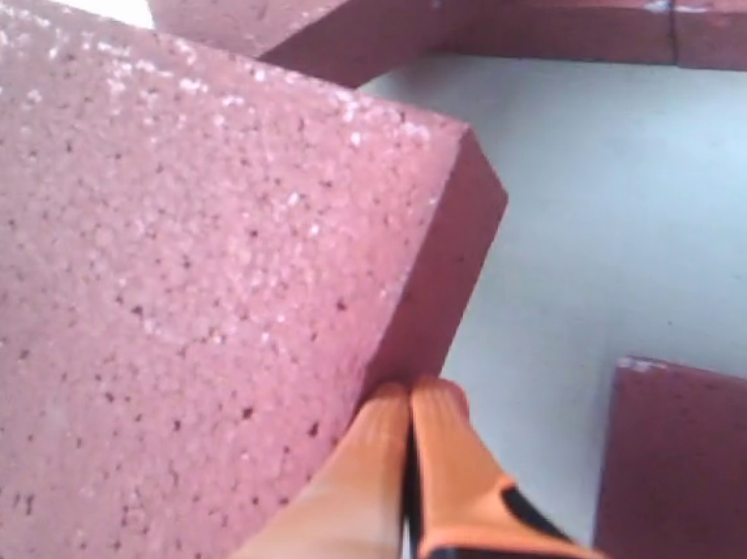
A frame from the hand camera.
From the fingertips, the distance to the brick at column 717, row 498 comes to 13 centimetres.
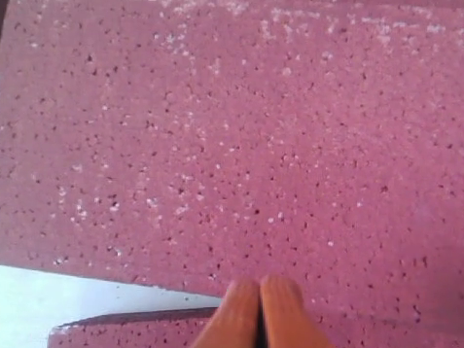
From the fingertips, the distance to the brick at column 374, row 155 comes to 8 centimetres.
